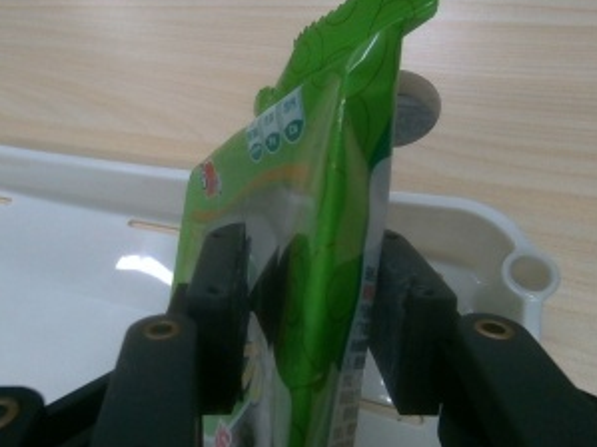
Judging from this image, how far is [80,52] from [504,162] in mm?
266

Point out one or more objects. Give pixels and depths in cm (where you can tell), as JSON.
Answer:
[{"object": "tray", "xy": [38, 290], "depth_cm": 21.1}, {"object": "small round disc", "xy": [418, 110], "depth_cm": 22.3}, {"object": "packet", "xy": [318, 190]}]

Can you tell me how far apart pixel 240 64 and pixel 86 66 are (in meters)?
0.108

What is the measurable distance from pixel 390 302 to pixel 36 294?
0.656 ft

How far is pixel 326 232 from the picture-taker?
68 millimetres

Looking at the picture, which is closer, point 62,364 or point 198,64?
point 62,364

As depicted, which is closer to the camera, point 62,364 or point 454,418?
point 454,418

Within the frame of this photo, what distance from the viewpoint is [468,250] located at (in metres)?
0.180

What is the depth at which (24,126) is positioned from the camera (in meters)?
0.263

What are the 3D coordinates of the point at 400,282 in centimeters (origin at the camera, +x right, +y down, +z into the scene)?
(1.8, 1.0, 7.8)

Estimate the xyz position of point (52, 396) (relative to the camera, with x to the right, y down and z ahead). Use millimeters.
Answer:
(-113, 80, 188)

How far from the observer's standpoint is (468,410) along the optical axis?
0.211 ft

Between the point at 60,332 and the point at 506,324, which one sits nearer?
the point at 506,324

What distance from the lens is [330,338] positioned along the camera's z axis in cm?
7.1

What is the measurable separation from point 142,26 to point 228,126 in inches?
4.33

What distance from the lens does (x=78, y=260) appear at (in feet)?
0.705

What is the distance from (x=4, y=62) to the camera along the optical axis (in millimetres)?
291

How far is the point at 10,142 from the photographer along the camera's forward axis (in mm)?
260
